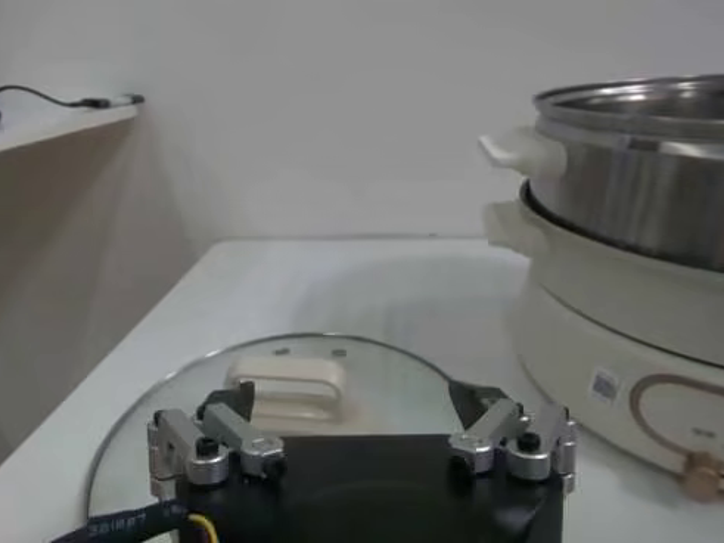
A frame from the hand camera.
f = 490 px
| farther from viewpoint the point at (636, 56) vs the point at (226, 204) | the point at (226, 204) |
| lens-to-point at (481, 309) distance | 527 millimetres |
| measured depth of the point at (285, 254) | 683 millimetres |
| less depth (the point at (673, 304) vs the point at (244, 163)) | the point at (673, 304) |
| measured depth of the point at (314, 379) | 323 millimetres |
| the point at (481, 309) to the point at (636, 56) straight line | 368 millimetres |
